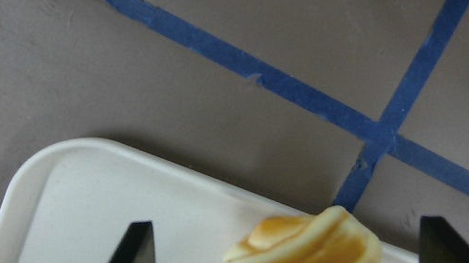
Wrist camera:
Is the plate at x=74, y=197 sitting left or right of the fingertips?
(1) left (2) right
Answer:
1
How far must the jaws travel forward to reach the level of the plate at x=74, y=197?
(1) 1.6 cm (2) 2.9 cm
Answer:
2
